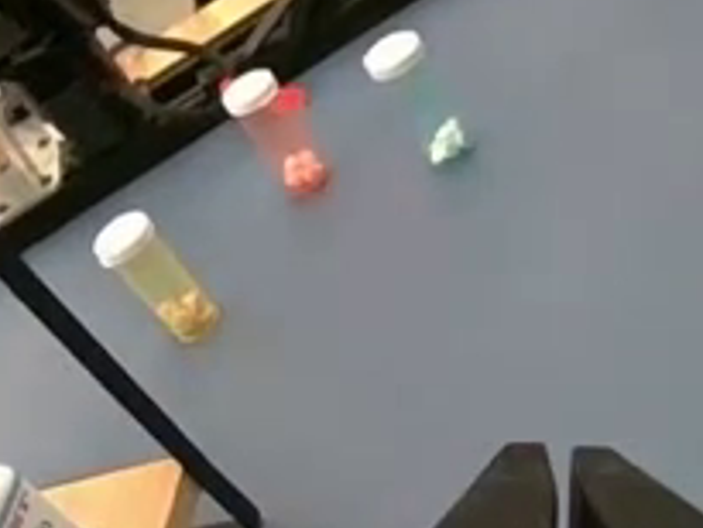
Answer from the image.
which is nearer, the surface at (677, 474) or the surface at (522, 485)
The surface at (522, 485).

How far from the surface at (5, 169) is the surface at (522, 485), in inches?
Approximately 26.1 inches.

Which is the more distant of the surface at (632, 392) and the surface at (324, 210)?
The surface at (324, 210).

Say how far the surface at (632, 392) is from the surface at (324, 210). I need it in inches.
Approximately 8.6 inches.

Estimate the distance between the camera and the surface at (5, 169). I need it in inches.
Approximately 28.0 inches.

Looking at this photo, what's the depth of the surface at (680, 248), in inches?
Approximately 16.1 inches.

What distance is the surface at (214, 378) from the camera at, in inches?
Approximately 19.5 inches.

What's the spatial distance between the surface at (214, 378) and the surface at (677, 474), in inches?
Approximately 8.9 inches.

